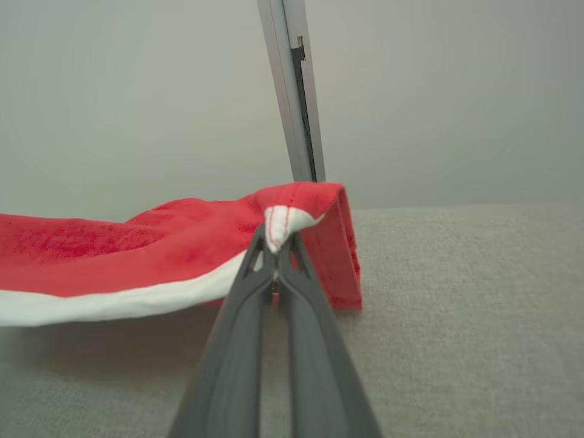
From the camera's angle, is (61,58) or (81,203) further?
(81,203)

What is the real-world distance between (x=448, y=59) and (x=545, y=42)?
0.395 ft

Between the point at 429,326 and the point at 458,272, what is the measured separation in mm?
53

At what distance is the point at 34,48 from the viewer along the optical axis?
51.7 cm

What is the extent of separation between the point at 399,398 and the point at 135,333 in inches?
6.69

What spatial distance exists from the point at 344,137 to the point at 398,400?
0.44 m

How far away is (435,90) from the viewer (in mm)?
449

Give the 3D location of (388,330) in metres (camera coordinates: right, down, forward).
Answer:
(0.057, 0.066, 0.177)

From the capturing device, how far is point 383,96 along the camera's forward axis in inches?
18.45

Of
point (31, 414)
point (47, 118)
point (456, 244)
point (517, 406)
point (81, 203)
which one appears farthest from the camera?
point (81, 203)

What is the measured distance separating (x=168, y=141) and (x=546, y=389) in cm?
62.6

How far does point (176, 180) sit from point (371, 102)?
428 millimetres

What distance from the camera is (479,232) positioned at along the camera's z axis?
9.48 inches

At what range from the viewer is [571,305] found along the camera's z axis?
0.17 m

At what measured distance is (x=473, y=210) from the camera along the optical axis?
0.27 metres

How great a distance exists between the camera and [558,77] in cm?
40.8

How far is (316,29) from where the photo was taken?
0.43 meters

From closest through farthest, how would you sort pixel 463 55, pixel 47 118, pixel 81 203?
1. pixel 463 55
2. pixel 47 118
3. pixel 81 203

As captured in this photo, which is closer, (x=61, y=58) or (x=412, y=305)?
(x=412, y=305)

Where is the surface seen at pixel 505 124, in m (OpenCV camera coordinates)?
(0.327, -0.145, 0.459)

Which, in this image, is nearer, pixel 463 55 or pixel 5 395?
pixel 5 395

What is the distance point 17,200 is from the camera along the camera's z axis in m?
0.79

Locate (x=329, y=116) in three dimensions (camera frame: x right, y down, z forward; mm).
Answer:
(63, -174, 503)
